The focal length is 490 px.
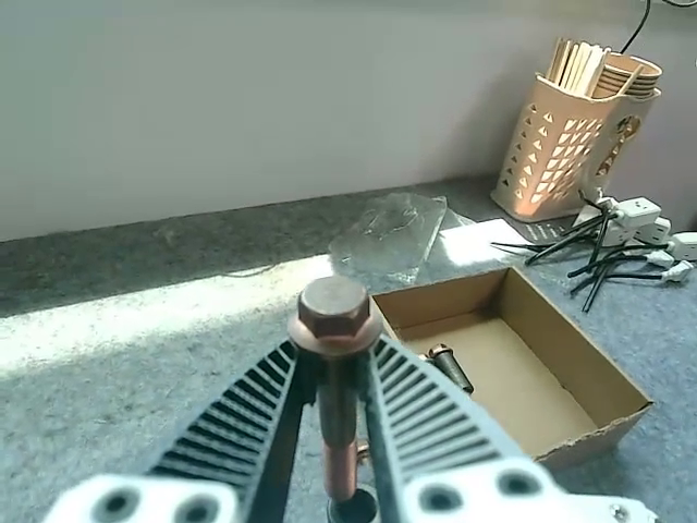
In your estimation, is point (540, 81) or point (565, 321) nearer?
point (565, 321)

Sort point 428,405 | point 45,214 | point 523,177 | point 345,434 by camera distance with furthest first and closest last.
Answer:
point 523,177 > point 45,214 > point 345,434 > point 428,405

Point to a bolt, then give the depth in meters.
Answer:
[335, 316], 0.109 meters

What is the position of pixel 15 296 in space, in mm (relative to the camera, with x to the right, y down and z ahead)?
(-263, 28, 389)

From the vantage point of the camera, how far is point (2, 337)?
35.6cm

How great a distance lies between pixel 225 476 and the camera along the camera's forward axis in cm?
8.5

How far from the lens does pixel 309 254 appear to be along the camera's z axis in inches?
19.37

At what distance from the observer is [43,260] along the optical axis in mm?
426

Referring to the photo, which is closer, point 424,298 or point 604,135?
point 424,298

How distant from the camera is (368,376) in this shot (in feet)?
0.352

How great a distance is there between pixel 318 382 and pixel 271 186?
1.467 ft

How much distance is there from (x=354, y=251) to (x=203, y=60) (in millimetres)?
225

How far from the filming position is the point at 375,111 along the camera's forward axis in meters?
0.547

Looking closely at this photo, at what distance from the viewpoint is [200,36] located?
0.417m

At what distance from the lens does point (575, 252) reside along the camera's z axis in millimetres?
577

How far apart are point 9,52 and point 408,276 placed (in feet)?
1.228

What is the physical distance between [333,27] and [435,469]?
46.1 cm

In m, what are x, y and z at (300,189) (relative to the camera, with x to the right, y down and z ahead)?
(-0.057, -0.083, 0.563)
